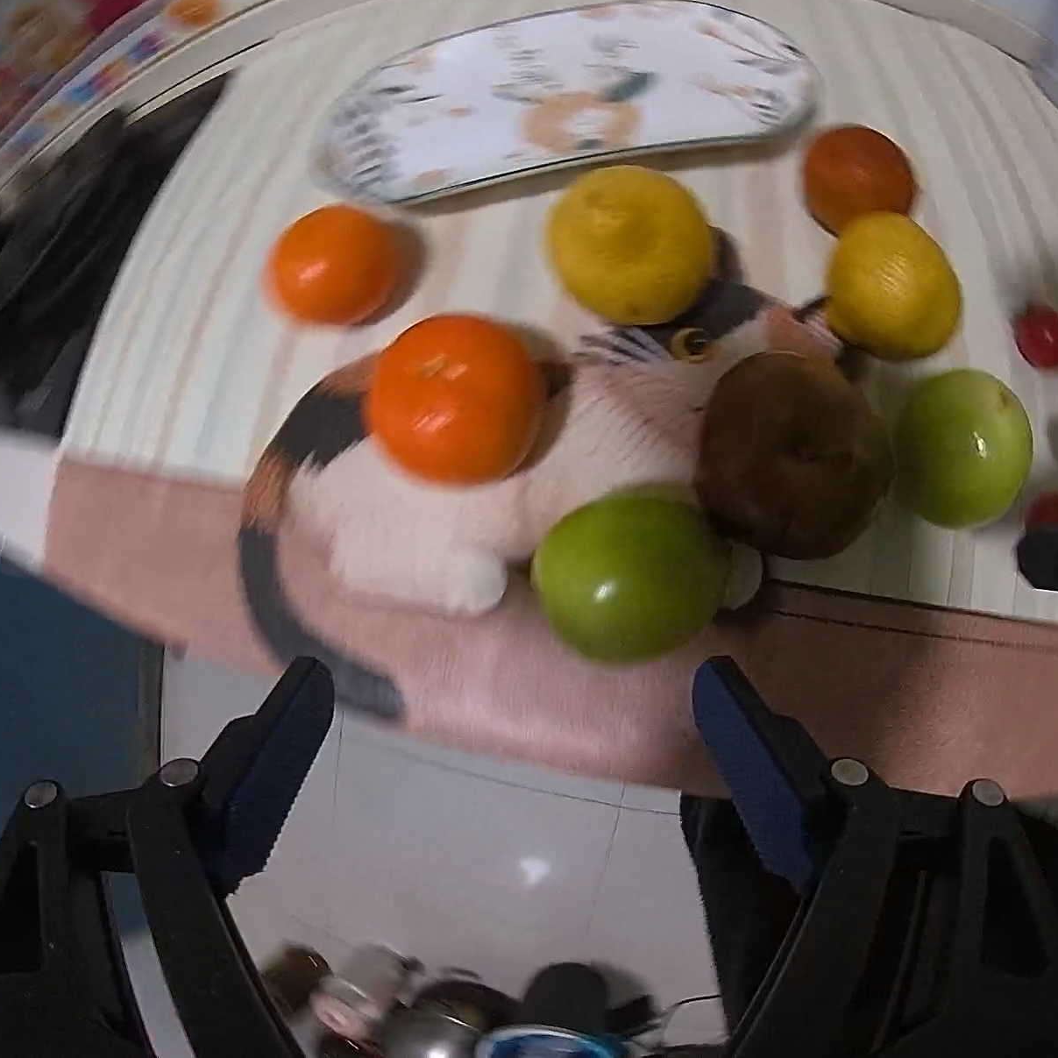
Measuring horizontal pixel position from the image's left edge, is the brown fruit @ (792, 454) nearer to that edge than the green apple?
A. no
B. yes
A

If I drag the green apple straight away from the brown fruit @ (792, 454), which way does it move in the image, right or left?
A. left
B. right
A

